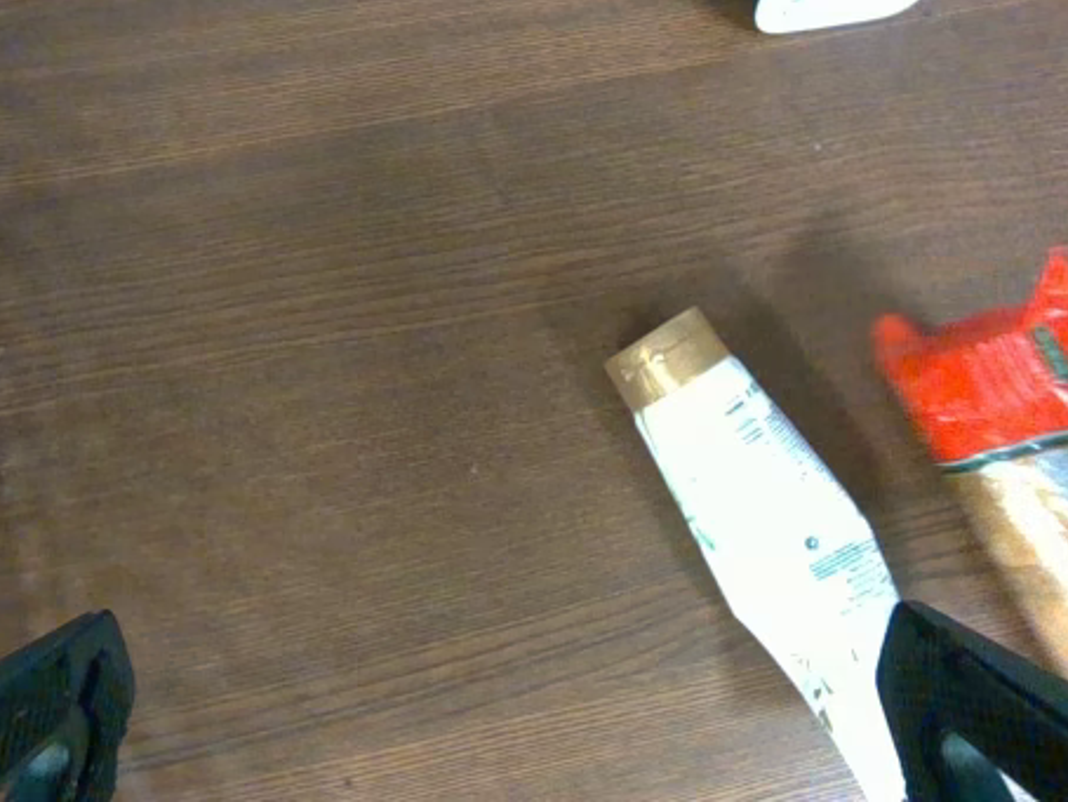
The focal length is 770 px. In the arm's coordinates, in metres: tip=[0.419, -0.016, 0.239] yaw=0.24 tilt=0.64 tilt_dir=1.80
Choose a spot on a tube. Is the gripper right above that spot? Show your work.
Tube: at (777, 523)
Where the gripper would land: (501, 561)
Error right in the image ≈ 0.111 m
Error up in the image ≈ 0.018 m
Image right, in the arm's axes = (cos(yaw), sin(yaw)) = (cos(0.24), sin(0.24)) = (0.971, 0.238)
Image up, in the arm's axes = (-sin(yaw), cos(yaw)) = (-0.238, 0.971)
Move = error right * image right + error up * image up = 0.111 * (0.971, 0.238) + 0.018 * (-0.238, 0.971) = (0.103, 0.044) m
Target = tip + move = (0.419, -0.016) + (0.103, 0.044) = (0.522, 0.028) m
Length of the move = sqrt(0.103^2 + 0.044^2) = 0.112 m
Lined up (within 0.02 m)? 0.112 >= 0.02, so no
